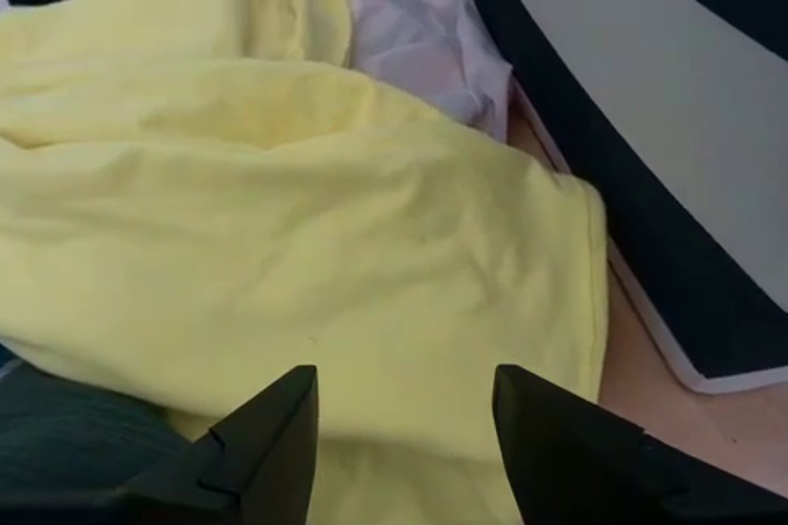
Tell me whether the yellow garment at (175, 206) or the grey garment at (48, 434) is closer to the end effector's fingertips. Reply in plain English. The grey garment is the closer one.
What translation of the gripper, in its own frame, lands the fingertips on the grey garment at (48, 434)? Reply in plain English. In the end effector's own frame, reaching the grey garment at (48, 434) takes a move of 0.114 m to the left, 0.050 m down and 0.053 m forward.
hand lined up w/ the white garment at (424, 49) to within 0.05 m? no
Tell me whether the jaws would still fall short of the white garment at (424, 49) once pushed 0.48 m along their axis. no
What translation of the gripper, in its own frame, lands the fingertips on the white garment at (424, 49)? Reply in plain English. Move the gripper 0.030 m to the right, 0.084 m up and 0.254 m forward.
